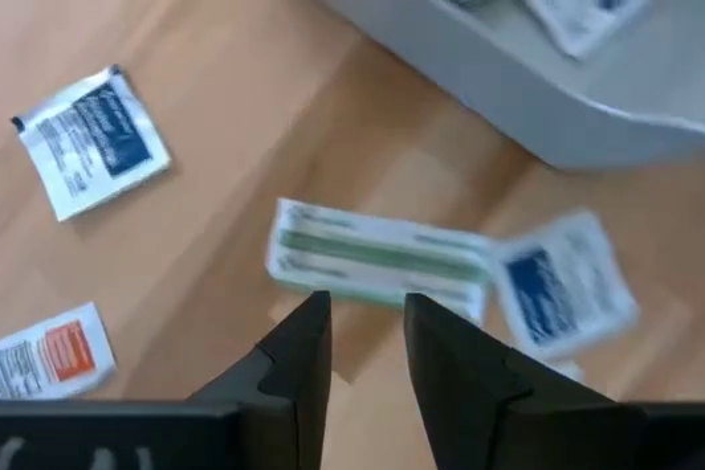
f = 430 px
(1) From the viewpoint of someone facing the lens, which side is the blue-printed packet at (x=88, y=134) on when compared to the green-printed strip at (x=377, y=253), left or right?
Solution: right
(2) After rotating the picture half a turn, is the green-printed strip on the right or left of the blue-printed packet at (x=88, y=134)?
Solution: left
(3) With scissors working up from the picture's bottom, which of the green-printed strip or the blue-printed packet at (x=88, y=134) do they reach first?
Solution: the green-printed strip
